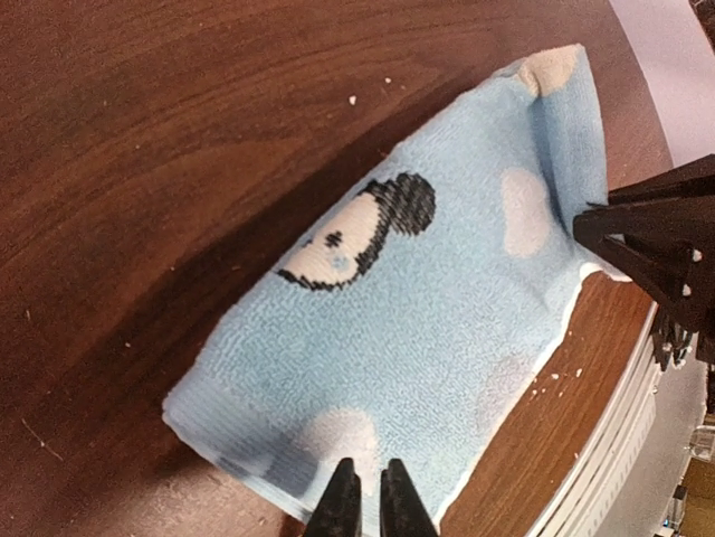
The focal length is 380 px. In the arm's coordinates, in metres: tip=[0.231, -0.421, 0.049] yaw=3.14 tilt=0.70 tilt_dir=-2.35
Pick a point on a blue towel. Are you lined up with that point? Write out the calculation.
Blue towel: at (393, 338)
Going straight down, the gripper lands at: (338, 449)
Error right in the image ≈ 0.021 m
Error up in the image ≈ 0.034 m
Image right, in the arm's axes = (cos(yaw), sin(yaw)) = (cos(3.14), sin(3.14)) = (-1.000, 0.002)
Image up, in the arm's axes = (-sin(yaw), cos(yaw)) = (-0.002, -1.000)
Move = error right · image right + error up · image up = 0.021 · (-1.000, 0.002) + 0.034 · (-0.002, -1.000) = (-0.021, -0.034) m
Goal = tip + move = (0.231, -0.421) + (-0.021, -0.034) = (0.210, -0.455) m
Length of the move = √((-0.021)² + (-0.034)²) = 0.040 m
Lined up (within 0.02 m)? 0.040 ≥ 0.02, so no
